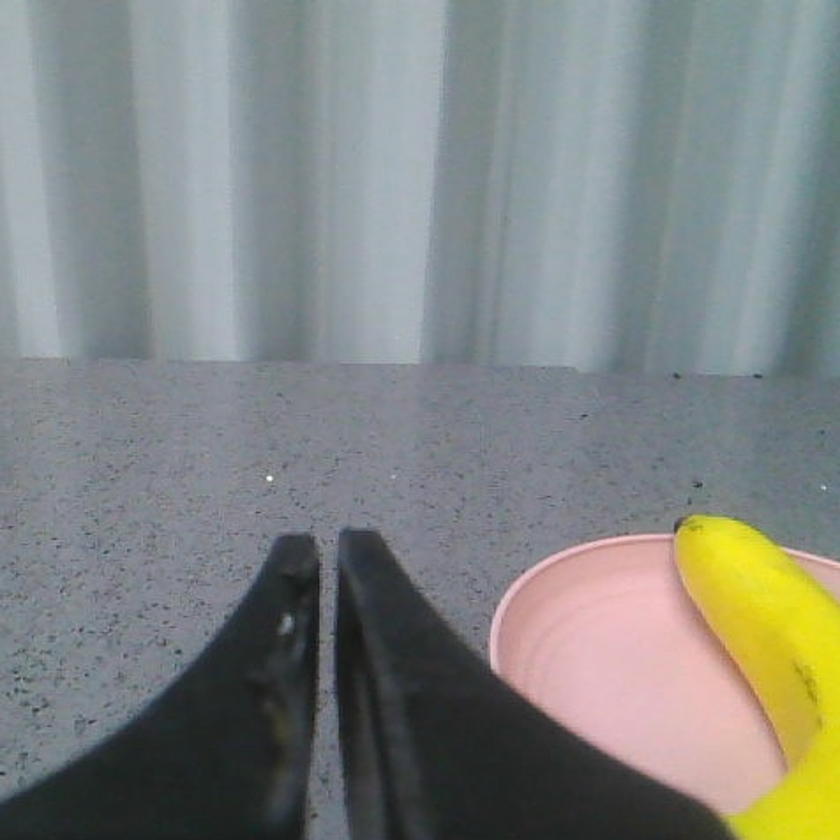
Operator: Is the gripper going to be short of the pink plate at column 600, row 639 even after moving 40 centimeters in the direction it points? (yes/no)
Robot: No.
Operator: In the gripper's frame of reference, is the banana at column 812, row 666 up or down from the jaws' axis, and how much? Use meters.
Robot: The gripper should go 0.116 meters down.
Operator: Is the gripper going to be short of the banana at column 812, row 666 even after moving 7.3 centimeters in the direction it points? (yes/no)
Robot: Yes.
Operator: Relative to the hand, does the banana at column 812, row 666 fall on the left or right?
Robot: Going by the photo, right.
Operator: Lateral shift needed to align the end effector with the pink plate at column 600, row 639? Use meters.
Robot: About 0.118 meters right, I think.
